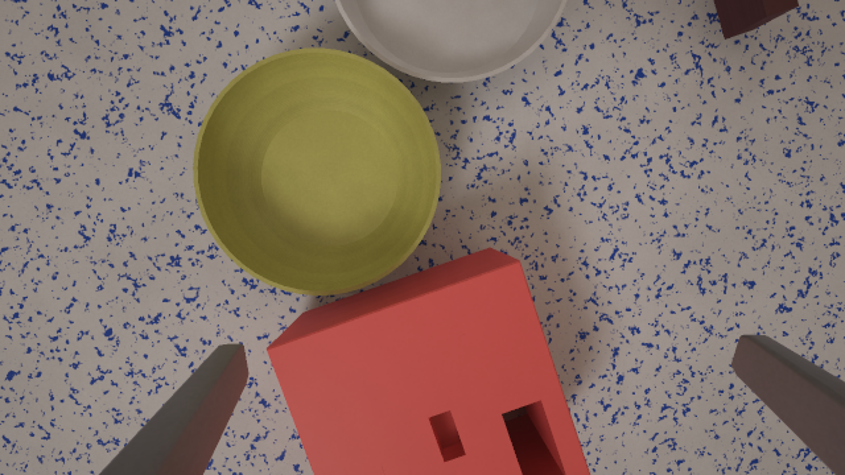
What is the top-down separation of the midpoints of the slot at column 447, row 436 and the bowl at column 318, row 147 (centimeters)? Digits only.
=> 9
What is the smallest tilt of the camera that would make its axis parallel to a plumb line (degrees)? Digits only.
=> 4
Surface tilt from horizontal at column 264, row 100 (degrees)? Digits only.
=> 53
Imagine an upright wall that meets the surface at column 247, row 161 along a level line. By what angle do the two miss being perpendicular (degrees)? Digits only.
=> 43
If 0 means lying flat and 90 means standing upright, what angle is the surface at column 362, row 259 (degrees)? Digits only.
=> 49
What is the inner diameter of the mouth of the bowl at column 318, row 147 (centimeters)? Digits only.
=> 8
